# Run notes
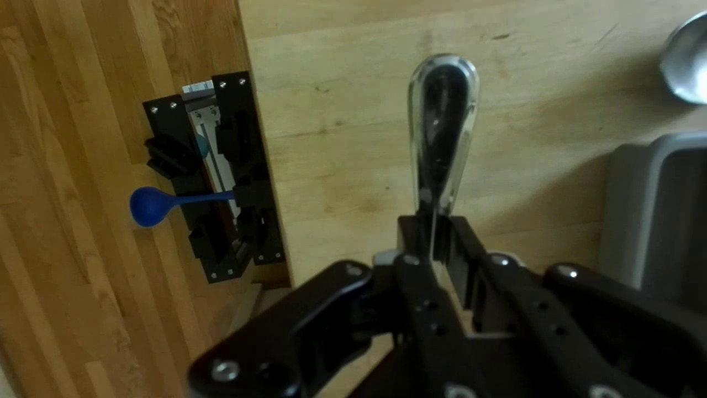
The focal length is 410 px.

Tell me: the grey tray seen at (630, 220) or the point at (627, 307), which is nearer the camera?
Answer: The point at (627, 307).
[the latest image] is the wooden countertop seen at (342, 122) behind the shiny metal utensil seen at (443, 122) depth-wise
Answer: Yep.
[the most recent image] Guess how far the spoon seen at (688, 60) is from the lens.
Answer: 181 mm.
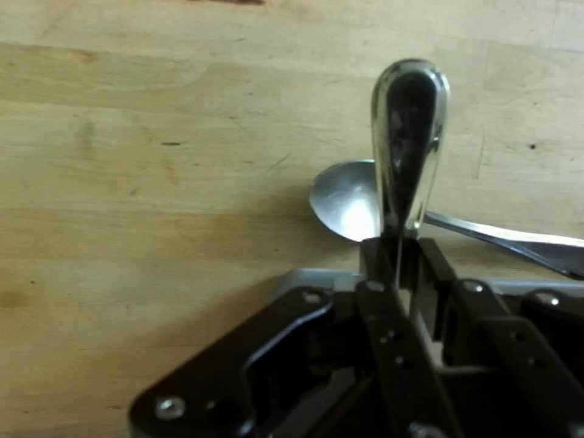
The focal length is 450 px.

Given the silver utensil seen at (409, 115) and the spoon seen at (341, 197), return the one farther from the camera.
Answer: The spoon.
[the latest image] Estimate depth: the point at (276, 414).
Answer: 105 mm.
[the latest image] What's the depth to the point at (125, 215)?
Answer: 213 mm.
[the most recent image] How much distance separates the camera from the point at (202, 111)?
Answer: 207 mm.
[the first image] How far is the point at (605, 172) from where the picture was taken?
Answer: 218 mm.
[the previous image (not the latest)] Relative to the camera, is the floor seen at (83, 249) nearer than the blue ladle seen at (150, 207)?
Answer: Nope.
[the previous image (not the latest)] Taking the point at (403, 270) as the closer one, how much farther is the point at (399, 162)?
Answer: 92 mm.
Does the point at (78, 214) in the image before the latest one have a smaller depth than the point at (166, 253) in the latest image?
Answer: Nope.
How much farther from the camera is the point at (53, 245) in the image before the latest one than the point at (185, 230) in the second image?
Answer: 953 mm.
